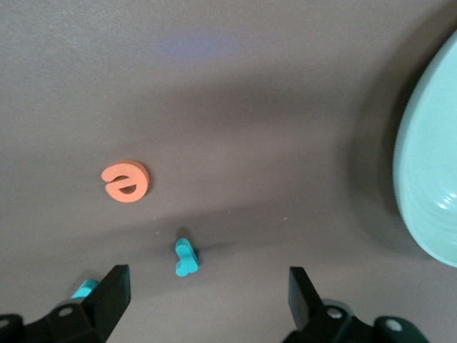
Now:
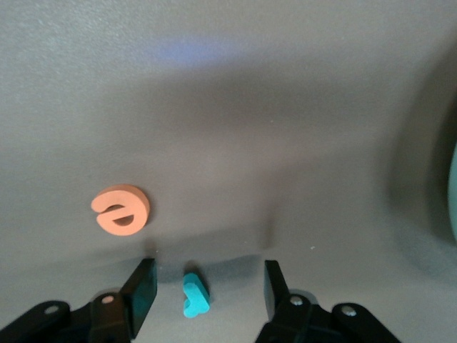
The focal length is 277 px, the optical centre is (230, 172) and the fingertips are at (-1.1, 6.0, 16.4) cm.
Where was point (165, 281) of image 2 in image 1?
[161, 244]
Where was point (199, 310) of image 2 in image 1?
[189, 270]
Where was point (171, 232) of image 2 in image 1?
[167, 201]
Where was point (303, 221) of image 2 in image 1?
[278, 196]
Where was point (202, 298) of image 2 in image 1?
[192, 260]
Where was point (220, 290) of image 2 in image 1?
[207, 254]
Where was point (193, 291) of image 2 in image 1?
[184, 254]
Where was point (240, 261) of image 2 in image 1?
[225, 228]
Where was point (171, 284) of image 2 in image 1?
[165, 247]
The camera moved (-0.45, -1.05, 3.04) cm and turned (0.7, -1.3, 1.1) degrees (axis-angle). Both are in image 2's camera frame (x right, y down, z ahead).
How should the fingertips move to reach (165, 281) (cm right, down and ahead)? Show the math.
Same point in image 1: (161, 244)
Lens distortion: small
Corrected for the turn = (161, 244) rotated by (-0.7, 1.3, -1.1) degrees = (169, 248)
Shift in y = 248 - 281 = -33 px
Pixels from centre = 248 - 172 = 76 px
Depth = (focal length · move down - pixels from centre · move ahead) / shift = (277 · (-1.05) - 76 · 3.04) / (-33) = (-290.85 - 231.04) / (-33) = -521.89 / (-33) = 15.8 cm
Right of the camera = (x - centre x) · depth / focal length = (165 - 230) · 15.8 / 277 = -3.7 cm
Down from the camera = (y - centre y) · depth / focal length = (281 - 172) · 15.8 / 277 = 6.2 cm
From the fingertips = (right, down, depth) - fingertips = (-3.7, 6.2, 15.8) - (-1.1, 6.0, 16.4) = (-2.6, 0.2, -0.6) cm
Between the fingers? maybe
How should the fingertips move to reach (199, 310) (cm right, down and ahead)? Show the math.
Same point in image 1: (189, 270)
Lens distortion: small
Corrected for the turn = (189, 270) rotated by (-0.7, 1.3, -1.1) degrees = (197, 274)
Shift in y = 274 - 310 = -36 px
Pixels from centre = 274 - 172 = 102 px
Depth = (focal length · move down - pixels from centre · move ahead) / shift = (277 · (-1.05) - 102 · 3.04) / (-36) = (-290.85 - 310.08) / (-36) = -600.93 / (-36) = 16.7 cm
Right of the camera = (x - centre x) · depth / focal length = (199 - 230) · 16.7 / 277 = -1.9 cm
Down from the camera = (y - centre y) · depth / focal length = (310 - 172) · 16.7 / 277 = 8.3 cm
From the fingertips = (right, down, depth) - fingertips = (-1.9, 8.3, 16.7) - (-1.1, 6.0, 16.4) = (-0.8, 2.3, 0.3) cm
Between the fingers? no
